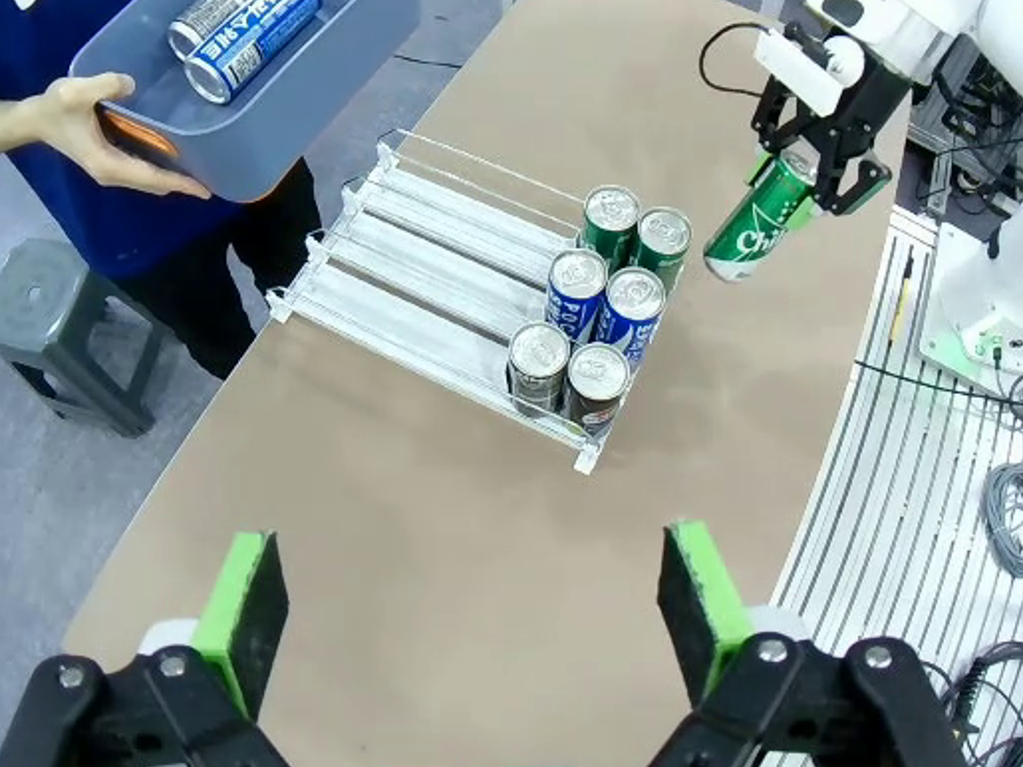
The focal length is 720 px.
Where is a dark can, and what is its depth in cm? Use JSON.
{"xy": [596, 370], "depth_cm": 59.2}
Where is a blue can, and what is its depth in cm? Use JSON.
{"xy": [229, 58], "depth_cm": 53.7}
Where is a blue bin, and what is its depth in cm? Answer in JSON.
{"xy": [239, 148], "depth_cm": 49.9}
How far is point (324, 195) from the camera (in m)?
1.955
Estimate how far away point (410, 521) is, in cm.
66.5
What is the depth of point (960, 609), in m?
0.704
